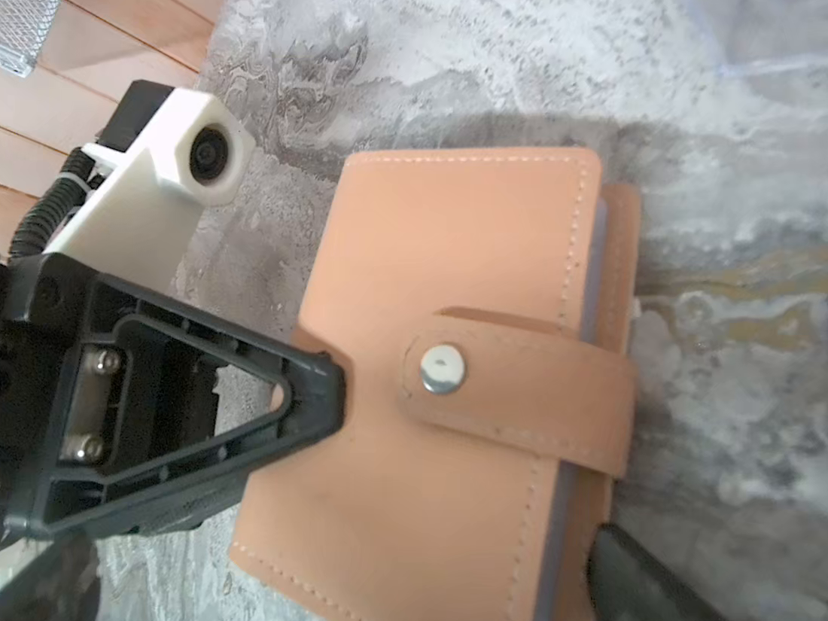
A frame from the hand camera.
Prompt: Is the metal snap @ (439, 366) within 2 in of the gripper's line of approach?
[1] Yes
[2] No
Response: 1

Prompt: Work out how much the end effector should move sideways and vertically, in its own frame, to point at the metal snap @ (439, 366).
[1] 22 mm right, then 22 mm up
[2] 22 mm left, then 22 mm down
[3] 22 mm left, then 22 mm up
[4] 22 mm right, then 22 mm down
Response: 1

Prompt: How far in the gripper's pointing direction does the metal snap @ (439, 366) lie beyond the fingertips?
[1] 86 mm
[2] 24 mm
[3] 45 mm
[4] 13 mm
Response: 2

